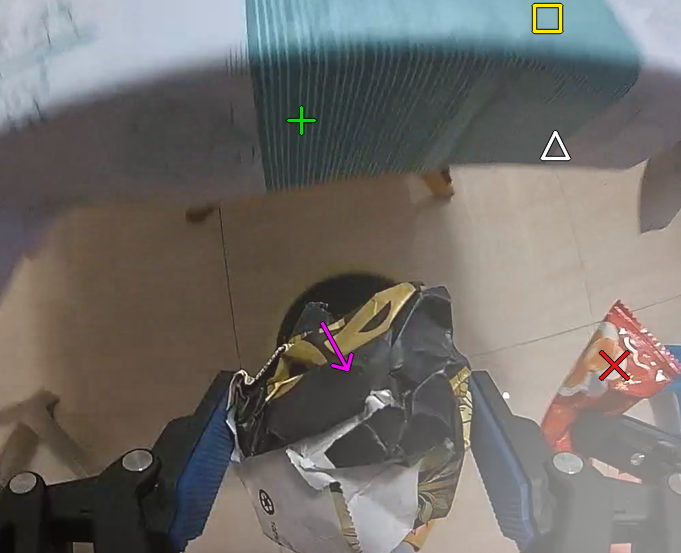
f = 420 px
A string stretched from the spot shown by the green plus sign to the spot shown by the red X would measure 18.4 cm.
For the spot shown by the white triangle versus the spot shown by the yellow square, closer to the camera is the spot shown by the yellow square.
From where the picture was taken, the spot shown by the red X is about 14.1 cm away.
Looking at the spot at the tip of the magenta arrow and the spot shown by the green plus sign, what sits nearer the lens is the spot at the tip of the magenta arrow.
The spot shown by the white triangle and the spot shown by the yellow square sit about 11.8 cm from each other.
